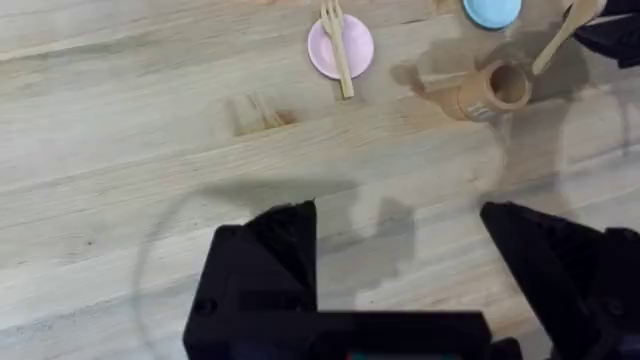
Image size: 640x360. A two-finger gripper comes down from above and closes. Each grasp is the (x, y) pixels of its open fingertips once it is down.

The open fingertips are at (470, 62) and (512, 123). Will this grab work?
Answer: Yes

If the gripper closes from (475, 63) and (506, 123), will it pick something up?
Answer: Yes

